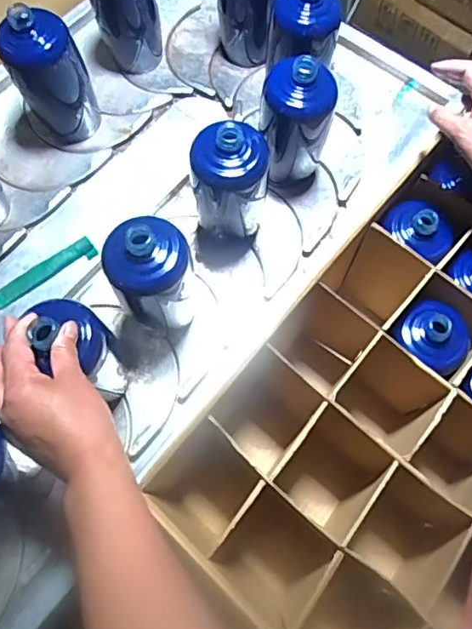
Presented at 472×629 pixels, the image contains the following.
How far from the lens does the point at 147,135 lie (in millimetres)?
740

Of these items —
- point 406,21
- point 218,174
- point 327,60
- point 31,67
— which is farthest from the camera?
point 406,21

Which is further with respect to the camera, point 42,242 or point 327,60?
point 327,60

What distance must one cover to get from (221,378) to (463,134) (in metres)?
0.36

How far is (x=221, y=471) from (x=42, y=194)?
0.41m

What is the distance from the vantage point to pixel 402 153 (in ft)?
2.43

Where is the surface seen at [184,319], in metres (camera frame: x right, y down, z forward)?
(-0.059, 0.004, 0.655)

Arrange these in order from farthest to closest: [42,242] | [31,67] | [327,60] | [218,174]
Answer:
[327,60] → [42,242] → [31,67] → [218,174]

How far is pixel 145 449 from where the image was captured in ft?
2.00

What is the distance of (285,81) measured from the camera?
55.4cm

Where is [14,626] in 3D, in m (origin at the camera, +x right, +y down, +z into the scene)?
(-0.207, 0.290, 0.564)

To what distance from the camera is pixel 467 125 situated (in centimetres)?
49.6

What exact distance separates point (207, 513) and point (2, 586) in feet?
0.73

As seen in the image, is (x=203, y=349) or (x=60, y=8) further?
(x=60, y=8)

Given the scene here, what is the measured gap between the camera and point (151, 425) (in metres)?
0.62

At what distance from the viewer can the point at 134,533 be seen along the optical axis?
0.38m

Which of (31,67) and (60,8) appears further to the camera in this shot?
(60,8)

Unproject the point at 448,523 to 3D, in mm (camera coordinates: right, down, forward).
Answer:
(223, 216, 595)

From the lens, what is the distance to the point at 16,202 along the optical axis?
2.306 ft

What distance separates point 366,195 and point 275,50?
24.6cm

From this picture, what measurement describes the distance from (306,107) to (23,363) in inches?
14.43

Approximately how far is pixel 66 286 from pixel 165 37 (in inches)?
15.85

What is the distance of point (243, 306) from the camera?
0.67 metres
